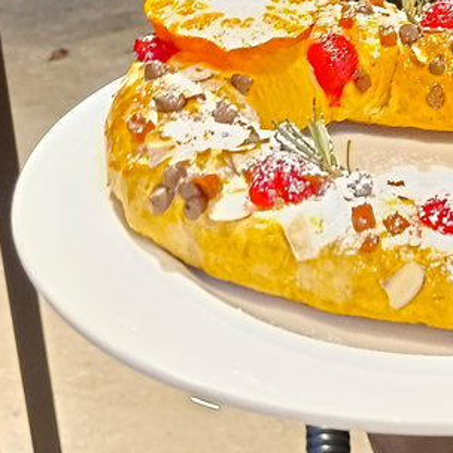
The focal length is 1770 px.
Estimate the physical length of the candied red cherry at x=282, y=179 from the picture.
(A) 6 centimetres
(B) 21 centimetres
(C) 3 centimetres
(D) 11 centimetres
(C) 3 centimetres
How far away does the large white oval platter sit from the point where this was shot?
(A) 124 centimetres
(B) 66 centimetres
(B) 66 centimetres
